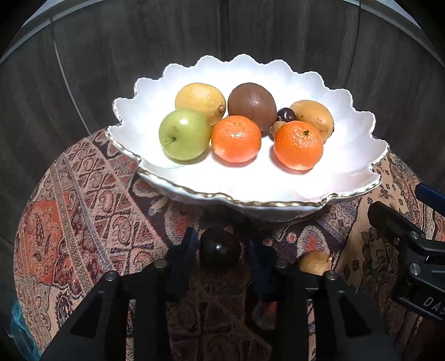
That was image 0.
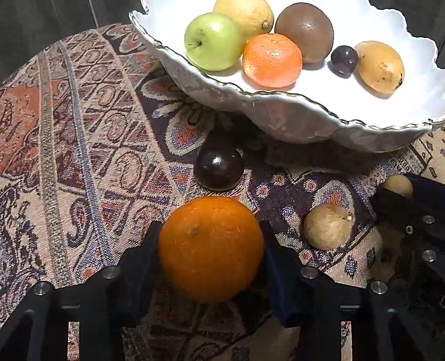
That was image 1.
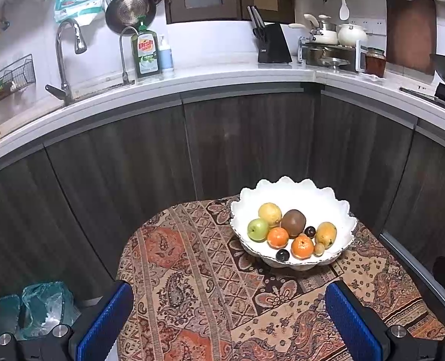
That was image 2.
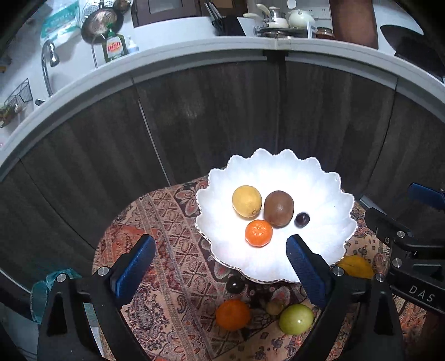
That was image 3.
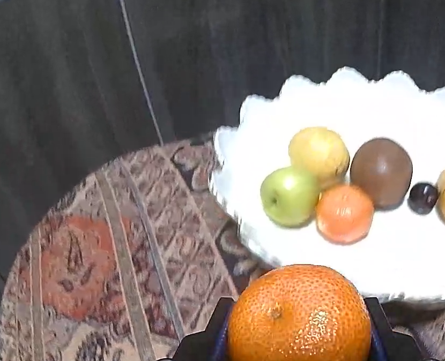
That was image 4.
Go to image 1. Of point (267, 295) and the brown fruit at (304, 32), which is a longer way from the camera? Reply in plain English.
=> As for point (267, 295) and the brown fruit at (304, 32), the farther away is the brown fruit at (304, 32).
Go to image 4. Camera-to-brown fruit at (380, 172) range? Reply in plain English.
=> From the lens, the brown fruit at (380, 172) is about 9.6in away.
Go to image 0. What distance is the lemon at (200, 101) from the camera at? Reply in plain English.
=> From where the picture was taken, the lemon at (200, 101) is about 6.1in away.
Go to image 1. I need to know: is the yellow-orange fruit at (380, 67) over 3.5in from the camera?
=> Yes
